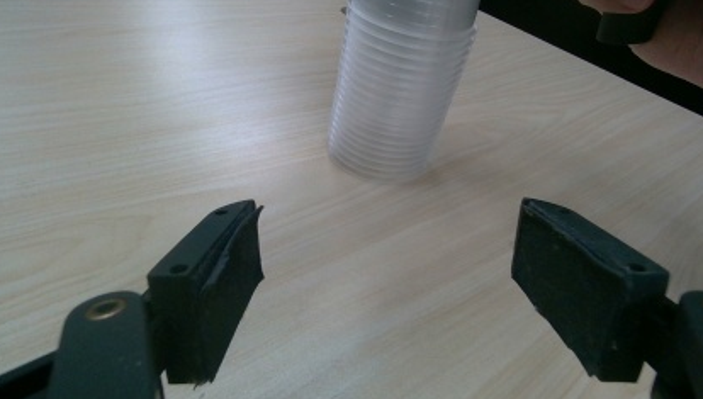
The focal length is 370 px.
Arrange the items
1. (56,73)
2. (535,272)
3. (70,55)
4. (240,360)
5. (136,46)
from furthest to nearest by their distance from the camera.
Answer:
1. (136,46)
2. (70,55)
3. (56,73)
4. (240,360)
5. (535,272)

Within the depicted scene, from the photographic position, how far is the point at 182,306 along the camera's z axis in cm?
6.5

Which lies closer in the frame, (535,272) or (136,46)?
(535,272)

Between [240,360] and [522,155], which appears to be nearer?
[240,360]

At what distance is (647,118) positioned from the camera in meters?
0.390

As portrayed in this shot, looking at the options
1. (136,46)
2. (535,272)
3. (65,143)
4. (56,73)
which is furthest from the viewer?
(136,46)

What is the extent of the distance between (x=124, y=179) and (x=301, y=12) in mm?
332

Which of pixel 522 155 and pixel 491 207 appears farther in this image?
pixel 522 155

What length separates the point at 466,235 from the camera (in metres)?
0.214

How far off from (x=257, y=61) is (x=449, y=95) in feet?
0.644

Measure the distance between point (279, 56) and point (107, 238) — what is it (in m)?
0.235

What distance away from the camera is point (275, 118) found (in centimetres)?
26.8

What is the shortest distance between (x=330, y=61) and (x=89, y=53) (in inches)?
7.87

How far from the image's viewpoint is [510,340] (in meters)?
0.168

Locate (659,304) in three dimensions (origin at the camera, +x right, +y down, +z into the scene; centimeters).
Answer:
(5.5, 1.9, 6.6)

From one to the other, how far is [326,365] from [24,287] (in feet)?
0.416

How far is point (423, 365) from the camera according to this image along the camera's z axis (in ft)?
0.503

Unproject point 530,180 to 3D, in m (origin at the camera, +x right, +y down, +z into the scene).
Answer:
(0.129, -0.014, 0.265)

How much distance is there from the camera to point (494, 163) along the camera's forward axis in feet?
0.897

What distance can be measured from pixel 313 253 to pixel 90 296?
0.096 meters

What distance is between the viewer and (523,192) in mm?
253

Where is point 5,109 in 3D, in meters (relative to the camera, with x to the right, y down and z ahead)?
(-0.213, -0.056, 0.226)

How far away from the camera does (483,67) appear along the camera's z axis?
41.5 cm
